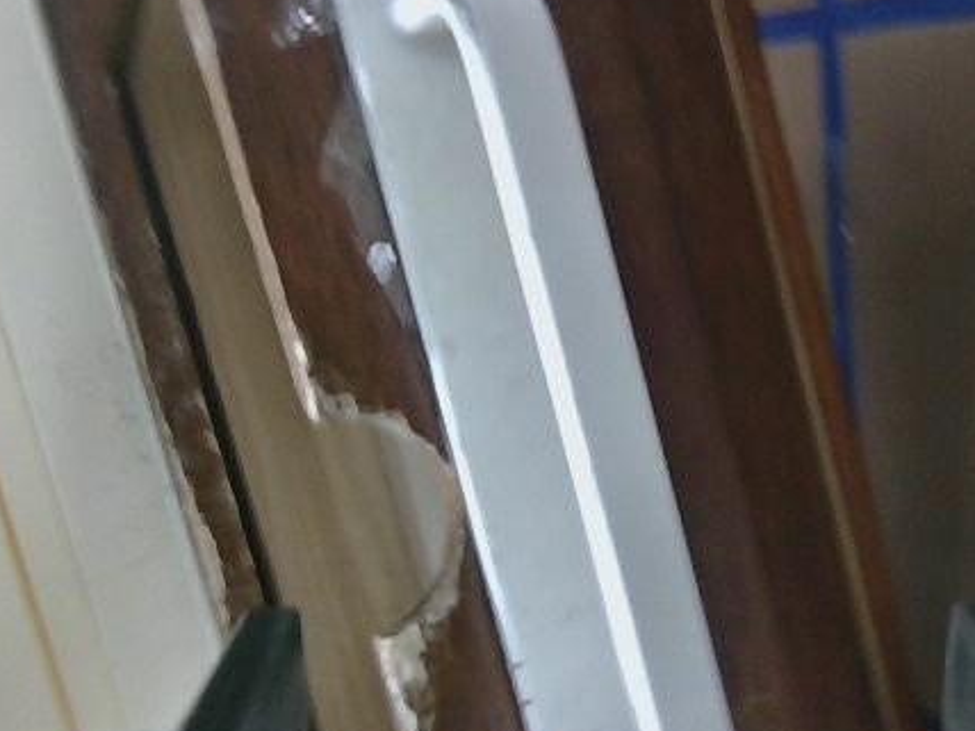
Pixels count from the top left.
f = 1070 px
L/R of the white bar handle @ column 477, row 1 w.r.t. gripper: Left
the white bar handle @ column 477, row 1 forward distance from tips along the gripper's axis: 16 mm
the white bar handle @ column 477, row 1 vertical misalignment, end effector frame: 90 mm up
